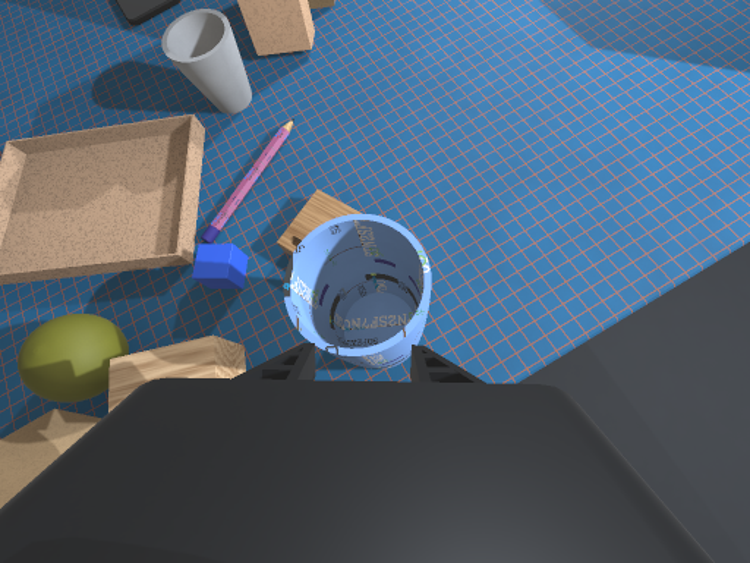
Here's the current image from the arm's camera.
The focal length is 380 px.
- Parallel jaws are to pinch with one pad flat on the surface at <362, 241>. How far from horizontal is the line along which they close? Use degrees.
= 1
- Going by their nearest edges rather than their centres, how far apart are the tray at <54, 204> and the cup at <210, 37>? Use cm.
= 2.2
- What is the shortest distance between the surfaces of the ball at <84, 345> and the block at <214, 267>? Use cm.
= 6.9
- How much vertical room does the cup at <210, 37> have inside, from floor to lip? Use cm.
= 6.7
